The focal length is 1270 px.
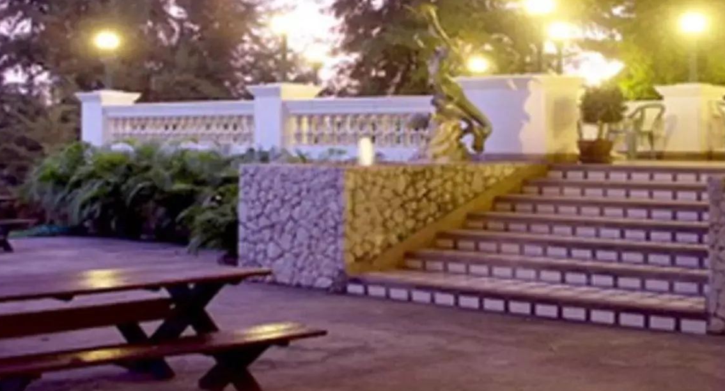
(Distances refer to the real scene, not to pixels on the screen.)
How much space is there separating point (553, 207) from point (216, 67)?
1880 centimetres

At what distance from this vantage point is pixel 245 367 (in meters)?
8.09

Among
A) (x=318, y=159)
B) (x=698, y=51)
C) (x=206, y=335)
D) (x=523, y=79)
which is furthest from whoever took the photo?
(x=698, y=51)

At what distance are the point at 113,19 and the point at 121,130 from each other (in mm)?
6409

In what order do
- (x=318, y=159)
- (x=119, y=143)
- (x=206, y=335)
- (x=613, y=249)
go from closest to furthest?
1. (x=206, y=335)
2. (x=613, y=249)
3. (x=318, y=159)
4. (x=119, y=143)

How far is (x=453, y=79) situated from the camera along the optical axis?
1555 centimetres

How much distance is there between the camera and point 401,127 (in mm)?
18988

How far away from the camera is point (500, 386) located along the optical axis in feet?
27.0

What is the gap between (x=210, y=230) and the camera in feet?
54.5

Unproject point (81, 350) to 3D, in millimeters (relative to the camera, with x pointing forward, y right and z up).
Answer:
(7449, -1554, -859)

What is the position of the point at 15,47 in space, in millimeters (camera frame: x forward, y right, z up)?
(29371, -7646, 3326)

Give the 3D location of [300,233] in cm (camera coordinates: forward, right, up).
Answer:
(1435, -67, -42)

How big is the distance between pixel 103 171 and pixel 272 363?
11.9m

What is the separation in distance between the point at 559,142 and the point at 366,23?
1814 cm

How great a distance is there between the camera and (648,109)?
22.2 metres

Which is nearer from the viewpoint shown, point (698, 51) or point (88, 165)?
point (88, 165)

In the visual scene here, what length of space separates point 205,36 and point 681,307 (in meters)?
23.4

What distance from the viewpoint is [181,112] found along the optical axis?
23244mm

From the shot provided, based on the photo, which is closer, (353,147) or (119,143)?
(353,147)

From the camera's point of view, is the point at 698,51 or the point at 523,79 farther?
the point at 698,51

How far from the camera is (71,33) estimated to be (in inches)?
1170

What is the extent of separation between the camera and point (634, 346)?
31.9 feet

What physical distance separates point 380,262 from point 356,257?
0.34 m
